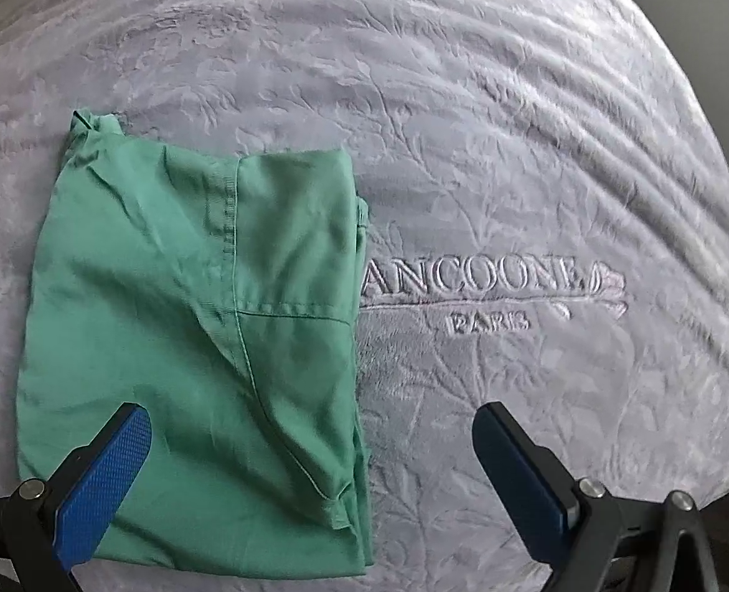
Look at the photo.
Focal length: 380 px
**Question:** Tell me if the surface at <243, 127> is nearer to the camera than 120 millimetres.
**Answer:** nope

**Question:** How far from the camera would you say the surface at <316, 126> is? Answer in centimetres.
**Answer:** 28.9 centimetres

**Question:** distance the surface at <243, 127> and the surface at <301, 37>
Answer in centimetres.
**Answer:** 12.3 centimetres

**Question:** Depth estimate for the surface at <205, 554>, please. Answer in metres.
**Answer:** 0.174 metres

